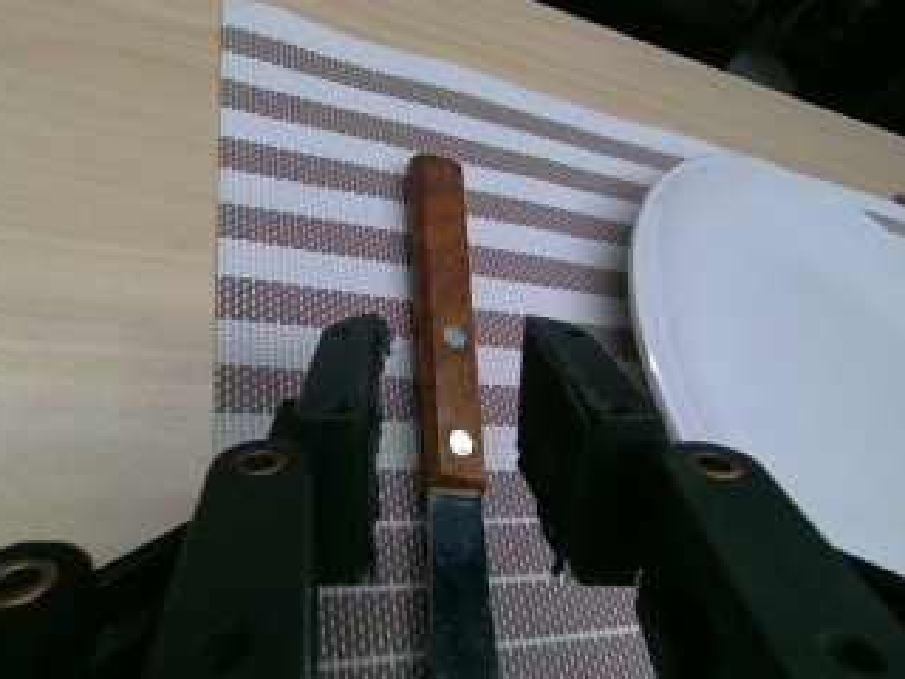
- If the image is read out row by row starting from the top, is the wooden handle at [445, 326] reached after the knife at [462, 649]?
a: no
b: yes
- a
- If someone blew on the plate at [824, 357] from the side facing away from the middle of the photo, which way would it drift in the image, left or right?
a: left
b: right
- a
- For a loop over y counting down from height-1 in top-left-origin pixel coordinates, which is reached first, the knife at [462, 649] or the wooden handle at [445, 326]?
a: the knife
b: the wooden handle
- a
